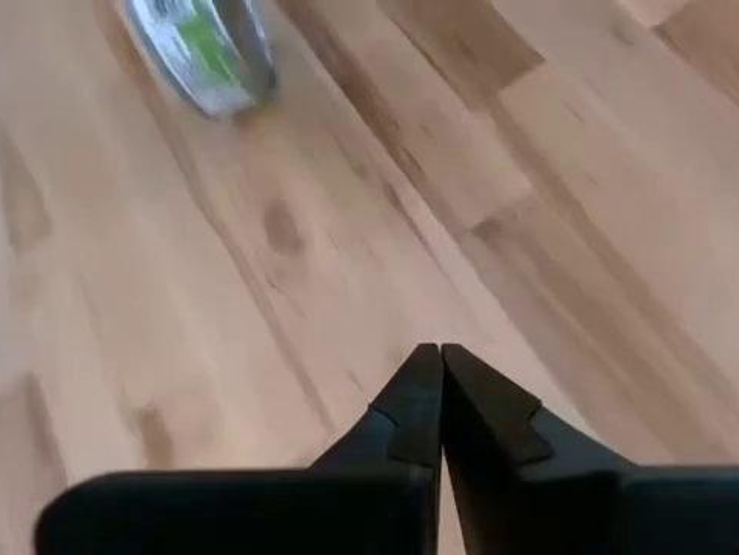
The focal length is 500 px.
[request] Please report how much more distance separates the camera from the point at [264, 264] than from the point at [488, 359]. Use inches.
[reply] 1.7 inches
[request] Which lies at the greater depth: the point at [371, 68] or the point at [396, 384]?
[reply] The point at [371, 68]
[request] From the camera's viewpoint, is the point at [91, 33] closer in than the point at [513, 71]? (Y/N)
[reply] N
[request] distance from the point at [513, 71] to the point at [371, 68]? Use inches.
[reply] 2.9 inches
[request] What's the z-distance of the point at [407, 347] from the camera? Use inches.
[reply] 8.6 inches
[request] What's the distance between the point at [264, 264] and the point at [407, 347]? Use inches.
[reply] 3.3 inches
